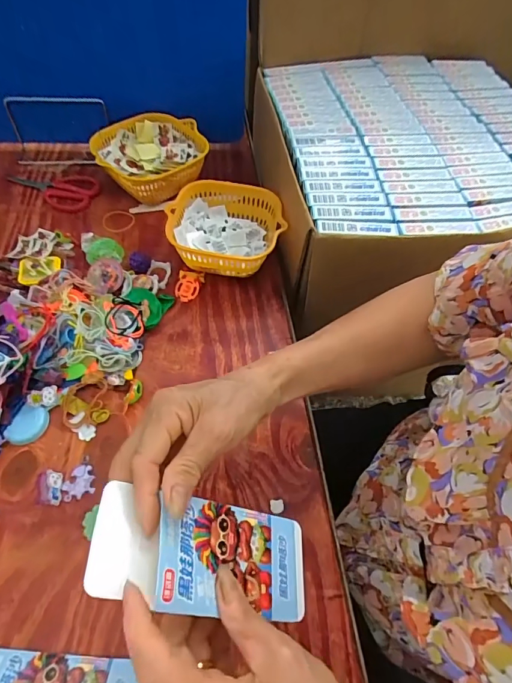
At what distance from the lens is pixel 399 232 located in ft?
1.499

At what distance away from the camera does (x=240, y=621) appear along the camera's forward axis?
23.2 cm

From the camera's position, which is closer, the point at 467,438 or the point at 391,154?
the point at 467,438

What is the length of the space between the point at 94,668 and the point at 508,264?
426 mm

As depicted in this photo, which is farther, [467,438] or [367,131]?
[367,131]

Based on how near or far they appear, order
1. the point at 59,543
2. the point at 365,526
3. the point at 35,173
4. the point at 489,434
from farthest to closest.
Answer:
the point at 35,173
the point at 365,526
the point at 59,543
the point at 489,434

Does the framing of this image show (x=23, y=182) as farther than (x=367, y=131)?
Yes

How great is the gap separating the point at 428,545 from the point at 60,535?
0.990 feet

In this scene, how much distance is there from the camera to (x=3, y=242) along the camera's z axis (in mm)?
551

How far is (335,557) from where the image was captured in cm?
36.4

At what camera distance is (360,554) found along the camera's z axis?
401 mm

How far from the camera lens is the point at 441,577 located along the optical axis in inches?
10.60

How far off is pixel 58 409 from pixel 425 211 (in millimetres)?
456

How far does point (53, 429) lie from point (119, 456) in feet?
0.586

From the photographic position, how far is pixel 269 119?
0.531m

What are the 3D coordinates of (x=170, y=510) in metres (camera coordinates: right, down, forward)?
(-0.052, 0.103, 0.250)

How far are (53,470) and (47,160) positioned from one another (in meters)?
0.518

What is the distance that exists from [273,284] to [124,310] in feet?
0.623

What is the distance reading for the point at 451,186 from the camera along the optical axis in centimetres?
49.3

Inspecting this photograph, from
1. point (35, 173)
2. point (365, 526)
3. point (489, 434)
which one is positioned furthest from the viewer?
point (35, 173)

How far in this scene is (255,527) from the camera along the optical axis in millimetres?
290

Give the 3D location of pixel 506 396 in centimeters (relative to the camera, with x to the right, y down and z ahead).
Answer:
(13.9, 3.1, 22.8)

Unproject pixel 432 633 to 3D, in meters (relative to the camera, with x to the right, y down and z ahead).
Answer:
(0.103, 0.170, 0.239)
